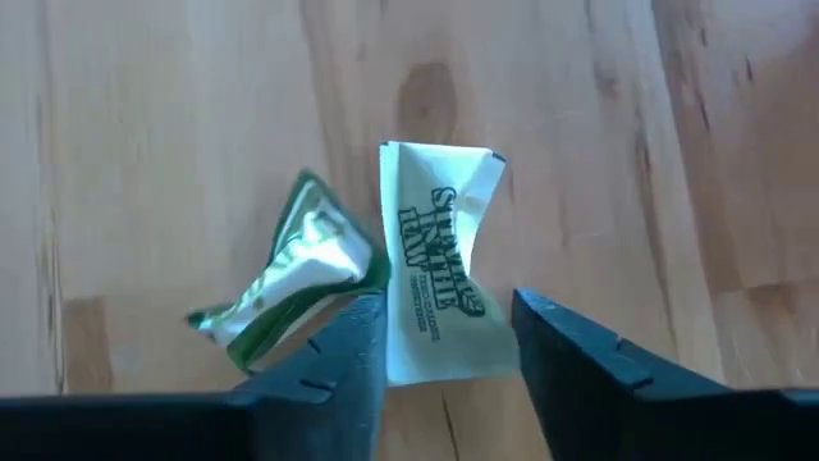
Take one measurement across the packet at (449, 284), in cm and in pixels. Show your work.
Actual span ≈ 5.5 cm
Endpoints: (444, 146), (453, 378)
Span in the image = √((453 − 444)² + (378 − 146)²) = 232 px
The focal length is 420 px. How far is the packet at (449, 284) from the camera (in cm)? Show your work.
Distance = focal length × actual span / span in the image = 420 × 5.5 / 232 = 10.0 cm
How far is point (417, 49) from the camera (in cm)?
11.2
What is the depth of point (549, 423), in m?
0.085
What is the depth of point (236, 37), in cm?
11.5
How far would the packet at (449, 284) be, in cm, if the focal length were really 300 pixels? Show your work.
Distance = focal length × actual span / span in the image = 300 × 5.5 / 232 = 7.1 cm
